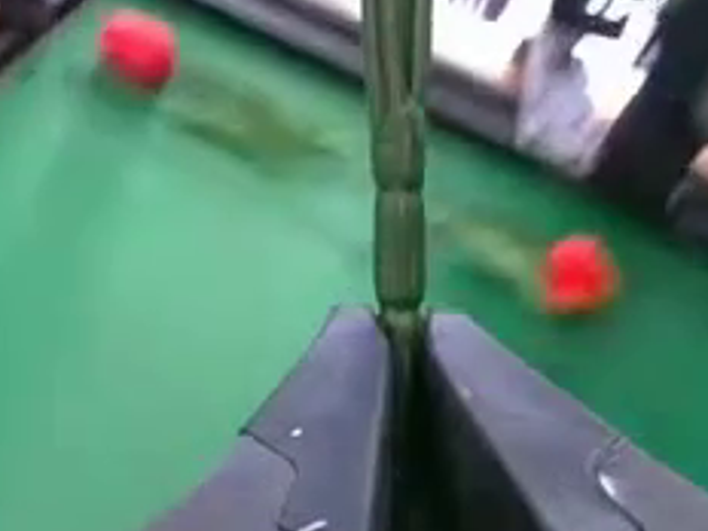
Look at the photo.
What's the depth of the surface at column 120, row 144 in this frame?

49.5 centimeters

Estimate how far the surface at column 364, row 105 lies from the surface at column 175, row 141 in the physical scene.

14.8 centimeters

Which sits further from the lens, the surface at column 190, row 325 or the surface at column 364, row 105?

the surface at column 364, row 105

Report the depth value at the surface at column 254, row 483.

6.8 centimeters

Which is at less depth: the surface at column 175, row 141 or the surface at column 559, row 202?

the surface at column 175, row 141

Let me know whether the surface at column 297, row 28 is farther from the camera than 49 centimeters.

yep

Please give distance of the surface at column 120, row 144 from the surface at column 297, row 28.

18.7 centimeters

